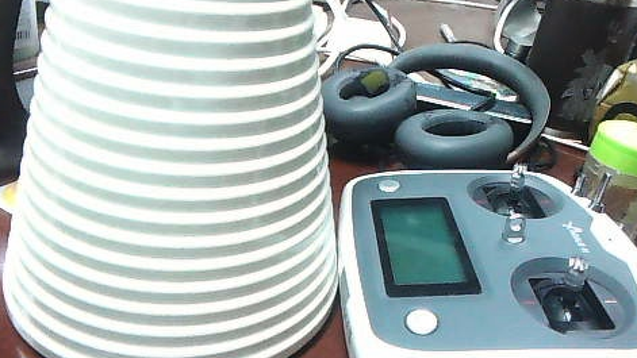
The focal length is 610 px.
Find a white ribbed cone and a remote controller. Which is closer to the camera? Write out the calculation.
White ribbed cone: pixel (177, 120), depth ~ 23.3 cm
Remote controller: pixel (501, 295), depth ~ 28.0 cm
Depths: 23.3 < 28.0
Closer: white ribbed cone
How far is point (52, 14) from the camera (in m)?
0.239
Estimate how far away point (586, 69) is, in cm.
56.2
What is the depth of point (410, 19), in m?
0.912
